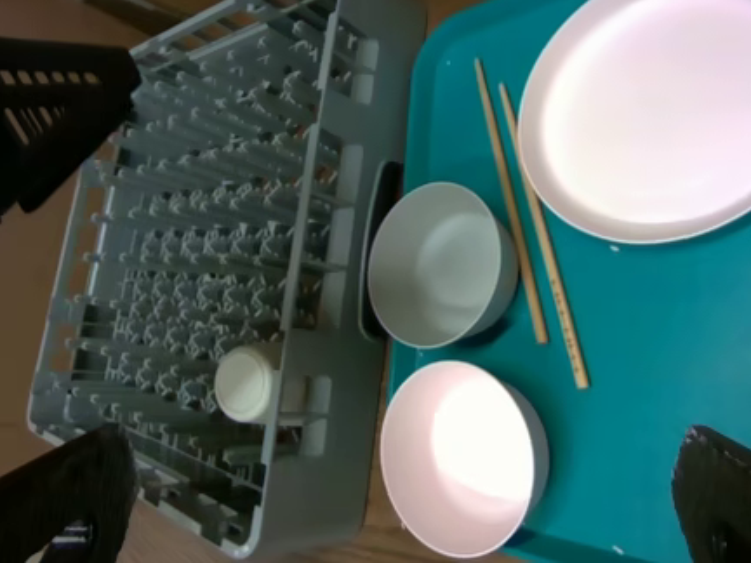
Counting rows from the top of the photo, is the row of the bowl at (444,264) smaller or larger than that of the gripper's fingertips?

smaller

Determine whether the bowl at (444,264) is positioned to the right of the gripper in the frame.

yes

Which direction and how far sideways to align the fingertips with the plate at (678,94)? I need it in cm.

right: 17.5 centimetres

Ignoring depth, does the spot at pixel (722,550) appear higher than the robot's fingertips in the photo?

no

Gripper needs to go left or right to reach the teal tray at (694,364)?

right

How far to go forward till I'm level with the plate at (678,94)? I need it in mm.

297 millimetres

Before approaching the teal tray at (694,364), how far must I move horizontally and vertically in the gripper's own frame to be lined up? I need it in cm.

right: 16.9 centimetres and down: 12.6 centimetres

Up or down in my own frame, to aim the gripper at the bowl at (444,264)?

down

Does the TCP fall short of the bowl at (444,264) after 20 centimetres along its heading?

yes

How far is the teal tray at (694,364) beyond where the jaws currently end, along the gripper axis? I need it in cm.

19.8 centimetres

